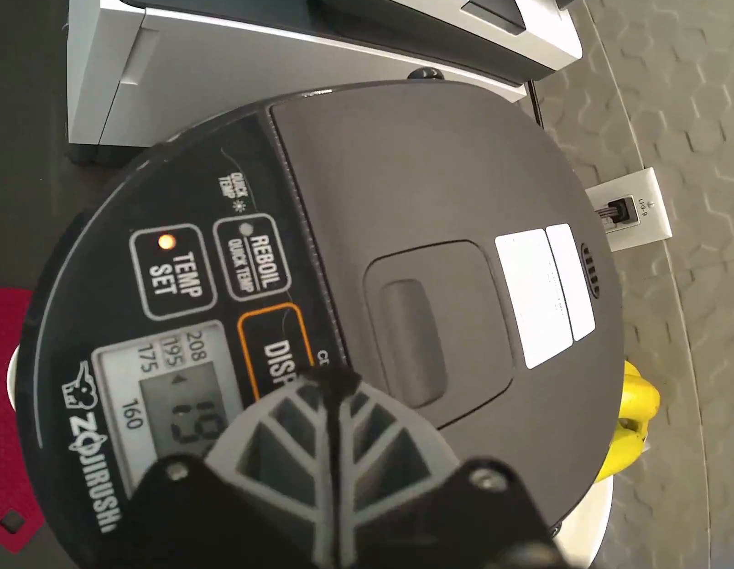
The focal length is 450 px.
The orange-outlined DISPENSE button at (277,356) sits 116 mm from the camera.
Pixel (412,120) sits 168 mm from the camera.
Pixel (26,499) sits 305 mm from the camera.
Pixel (625,237) sits 473 mm from the camera.
Pixel (533,480) sits 174 mm from the camera.
Pixel (675,508) sits 459 mm from the camera.
Ranking pixel (450,355) and pixel (37,72) by depth, the farther comes out as pixel (37,72).
